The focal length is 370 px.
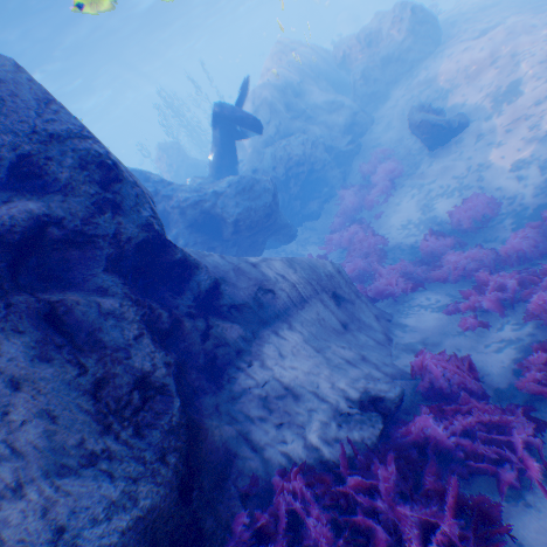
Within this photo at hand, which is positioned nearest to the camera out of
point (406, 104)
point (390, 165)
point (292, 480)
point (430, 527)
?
point (430, 527)

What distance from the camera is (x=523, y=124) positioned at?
10758 millimetres

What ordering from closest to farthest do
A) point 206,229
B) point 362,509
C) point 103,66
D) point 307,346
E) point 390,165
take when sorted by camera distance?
point 362,509 → point 307,346 → point 206,229 → point 390,165 → point 103,66

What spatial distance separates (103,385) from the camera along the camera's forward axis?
370 cm

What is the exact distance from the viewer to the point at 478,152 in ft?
38.6

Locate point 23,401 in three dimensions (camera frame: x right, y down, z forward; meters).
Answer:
(-1.98, 1.03, 3.16)

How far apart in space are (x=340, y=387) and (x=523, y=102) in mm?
11389

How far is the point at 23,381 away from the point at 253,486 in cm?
269

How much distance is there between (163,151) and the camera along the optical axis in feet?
83.5

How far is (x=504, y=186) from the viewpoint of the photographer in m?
10.3

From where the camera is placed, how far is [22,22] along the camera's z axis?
67.4 ft

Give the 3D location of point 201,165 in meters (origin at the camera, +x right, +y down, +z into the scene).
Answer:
(-4.88, -7.51, 26.49)

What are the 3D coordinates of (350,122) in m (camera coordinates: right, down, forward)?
(3.75, -7.30, 17.83)

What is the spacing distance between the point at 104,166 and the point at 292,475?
178 inches

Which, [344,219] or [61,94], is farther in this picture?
[61,94]

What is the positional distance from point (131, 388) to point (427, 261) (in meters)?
8.92

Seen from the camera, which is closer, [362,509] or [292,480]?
[362,509]

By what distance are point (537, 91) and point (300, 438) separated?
1254 centimetres

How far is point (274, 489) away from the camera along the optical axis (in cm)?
453

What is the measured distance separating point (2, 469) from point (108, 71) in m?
43.4

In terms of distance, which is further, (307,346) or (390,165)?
(390,165)

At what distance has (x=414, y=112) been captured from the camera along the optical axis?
43.3 feet

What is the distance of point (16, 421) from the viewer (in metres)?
3.08
